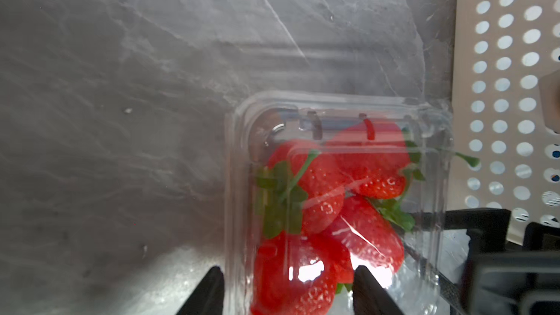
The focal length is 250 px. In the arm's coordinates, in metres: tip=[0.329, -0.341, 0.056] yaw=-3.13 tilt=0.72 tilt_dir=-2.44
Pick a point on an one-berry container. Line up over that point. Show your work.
One-berry container: at (310, 202)
Where the gripper would land: (292, 279)
Offset right in the picture: about 0.007 m
Offset up in the picture: about 0.027 m
Picture right, in the arm's axes = (cos(yaw), sin(yaw)) = (cos(-3.13), sin(-3.13)) = (-1.000, -0.012)
Picture up, in the arm's axes = (-sin(yaw), cos(yaw)) = (0.012, -1.000)
Move = offset right * picture right + offset up * picture up = 0.007 * (-1.000, -0.012) + 0.027 * (0.012, -1.000) = (-0.007, -0.027) m
Goal = tip + move = (0.329, -0.341) + (-0.007, -0.027) = (0.322, -0.368) m
Distance to move = sqrt((-0.007)^2 + (-0.027)^2) = 0.028 m
Lined up before moving (within 0.02 m)? 0.028 >= 0.02, so no
